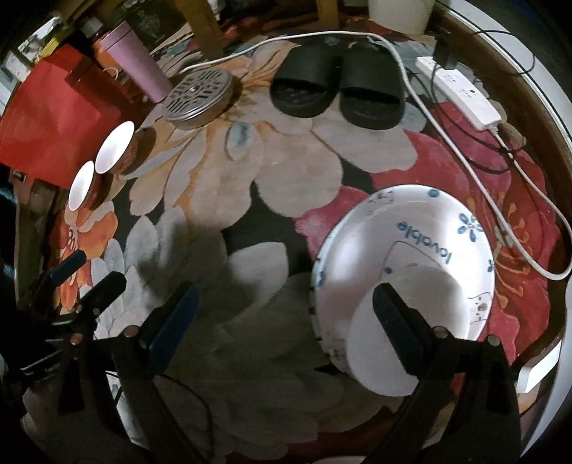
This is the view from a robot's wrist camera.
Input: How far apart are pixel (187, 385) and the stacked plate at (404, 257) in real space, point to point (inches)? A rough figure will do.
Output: About 12 in.
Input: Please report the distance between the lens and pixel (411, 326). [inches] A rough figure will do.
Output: About 3 in.
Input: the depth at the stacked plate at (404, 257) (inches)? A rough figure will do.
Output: About 7 in.
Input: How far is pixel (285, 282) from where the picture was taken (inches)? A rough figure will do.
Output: About 9 in.
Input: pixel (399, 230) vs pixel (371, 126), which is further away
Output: Pixel (371, 126).
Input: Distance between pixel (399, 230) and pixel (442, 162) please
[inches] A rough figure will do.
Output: About 6 in.
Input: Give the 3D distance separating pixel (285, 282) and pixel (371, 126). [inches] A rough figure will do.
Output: About 9 in.
